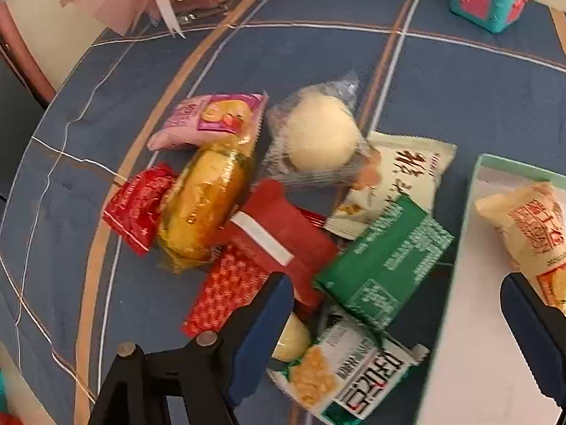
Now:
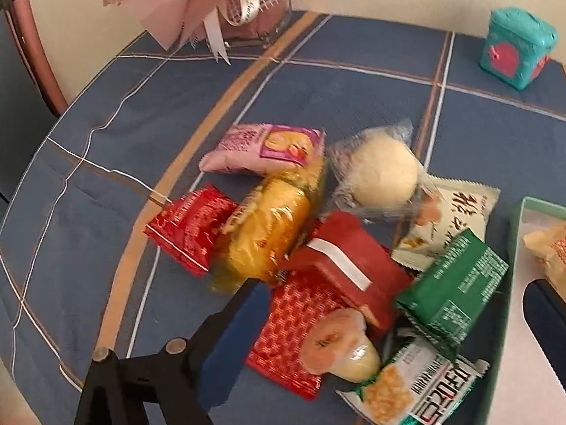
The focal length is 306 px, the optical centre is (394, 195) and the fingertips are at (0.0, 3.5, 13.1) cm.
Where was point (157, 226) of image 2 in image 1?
[111, 211]
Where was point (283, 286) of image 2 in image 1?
[219, 261]
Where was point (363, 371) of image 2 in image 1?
[285, 351]
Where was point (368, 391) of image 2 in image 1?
[294, 372]
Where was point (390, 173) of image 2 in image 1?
[318, 136]
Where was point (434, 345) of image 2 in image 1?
[360, 327]
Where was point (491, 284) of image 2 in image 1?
[427, 260]
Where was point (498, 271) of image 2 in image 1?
[438, 244]
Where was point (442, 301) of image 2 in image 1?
[362, 280]
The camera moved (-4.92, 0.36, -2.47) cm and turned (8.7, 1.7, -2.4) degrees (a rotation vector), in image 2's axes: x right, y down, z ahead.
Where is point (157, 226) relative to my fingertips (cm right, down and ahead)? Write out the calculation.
In image 1: (111, 211)
Lens distortion: too large to triangulate
Depth: about 17.1 cm
Right of the camera: about -17.1 cm
Down from the camera: about 2.3 cm
Offset = (right, down, depth) - fingertips = (-17.1, 2.3, 17.1) - (0.0, 3.5, 13.1) = (-17.1, -1.2, 4.0) cm
Between the fingers? no
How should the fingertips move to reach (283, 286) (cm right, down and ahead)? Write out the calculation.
In image 1: (219, 261)
Lens distortion: too large to triangulate
Depth: about 19.0 cm
Right of the camera: about -7.5 cm
Down from the camera: about 6.1 cm
Offset = (right, down, depth) - fingertips = (-7.5, 6.1, 19.0) - (0.0, 3.5, 13.1) = (-7.5, 2.6, 5.9) cm
Between the fingers? no
